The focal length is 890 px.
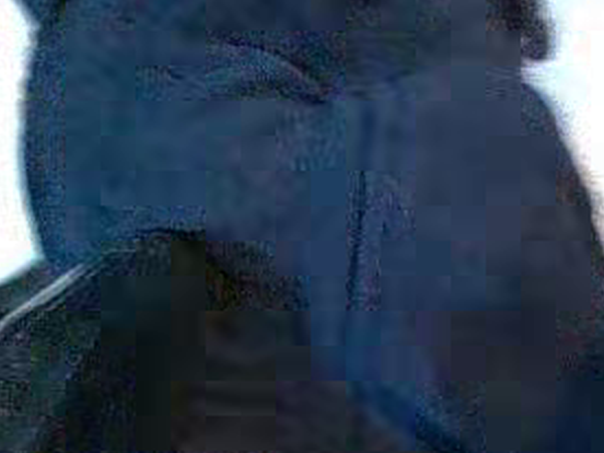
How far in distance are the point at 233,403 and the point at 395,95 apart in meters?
0.05

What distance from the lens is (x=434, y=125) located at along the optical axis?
0.401 ft

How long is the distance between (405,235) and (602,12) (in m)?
0.89

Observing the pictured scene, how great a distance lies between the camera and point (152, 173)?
11.9 centimetres

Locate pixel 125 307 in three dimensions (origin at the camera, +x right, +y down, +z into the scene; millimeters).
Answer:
(-16, 8, 84)

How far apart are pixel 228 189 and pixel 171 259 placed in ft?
0.07

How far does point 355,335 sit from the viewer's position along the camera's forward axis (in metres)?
0.11

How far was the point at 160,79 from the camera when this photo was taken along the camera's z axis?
123 millimetres

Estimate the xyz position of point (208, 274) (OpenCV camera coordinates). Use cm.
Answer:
(-1.0, 0.5, 10.0)

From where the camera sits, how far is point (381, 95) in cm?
12.4

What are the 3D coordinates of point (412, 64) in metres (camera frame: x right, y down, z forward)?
(0.017, -0.024, 0.131)

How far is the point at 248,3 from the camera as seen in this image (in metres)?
0.13

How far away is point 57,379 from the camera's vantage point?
7.1 centimetres

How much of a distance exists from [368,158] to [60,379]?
0.189 ft

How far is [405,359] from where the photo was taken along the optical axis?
0.358 feet

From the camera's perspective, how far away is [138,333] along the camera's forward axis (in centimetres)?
8.5

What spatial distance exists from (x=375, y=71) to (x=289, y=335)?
0.04 meters
